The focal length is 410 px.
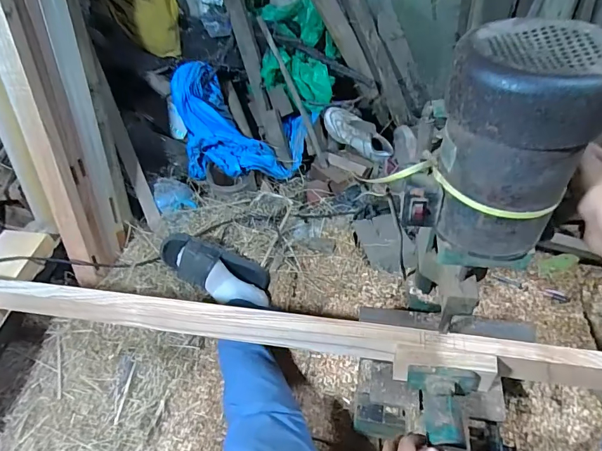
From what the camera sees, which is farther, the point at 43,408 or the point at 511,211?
the point at 43,408

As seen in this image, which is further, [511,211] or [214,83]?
[214,83]

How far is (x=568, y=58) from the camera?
0.33 meters

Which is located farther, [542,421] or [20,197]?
[20,197]

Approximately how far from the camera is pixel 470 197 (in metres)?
0.39

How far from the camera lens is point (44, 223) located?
109.6 centimetres

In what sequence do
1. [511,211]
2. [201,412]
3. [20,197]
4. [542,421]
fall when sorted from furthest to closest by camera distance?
[20,197], [201,412], [542,421], [511,211]

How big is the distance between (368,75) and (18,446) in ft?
4.37

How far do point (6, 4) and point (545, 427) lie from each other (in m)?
1.35

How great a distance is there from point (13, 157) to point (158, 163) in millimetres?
432

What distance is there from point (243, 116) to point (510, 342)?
1.06 meters

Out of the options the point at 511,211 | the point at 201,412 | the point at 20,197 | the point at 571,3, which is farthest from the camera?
the point at 20,197

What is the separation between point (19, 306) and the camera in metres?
0.94

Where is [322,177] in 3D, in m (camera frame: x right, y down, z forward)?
(0.069, -0.155, 1.302)

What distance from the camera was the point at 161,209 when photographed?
124.9cm

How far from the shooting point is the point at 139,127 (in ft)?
4.68

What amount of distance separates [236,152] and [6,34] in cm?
60.5

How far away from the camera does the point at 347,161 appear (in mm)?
1308

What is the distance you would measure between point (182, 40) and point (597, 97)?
1262mm

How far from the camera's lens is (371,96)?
4.472 feet

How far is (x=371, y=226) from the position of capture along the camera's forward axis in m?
1.13

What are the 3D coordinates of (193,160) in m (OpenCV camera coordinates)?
(-0.338, -0.204, 1.275)

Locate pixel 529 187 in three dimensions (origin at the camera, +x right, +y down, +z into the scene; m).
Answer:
(0.202, -0.034, 0.361)
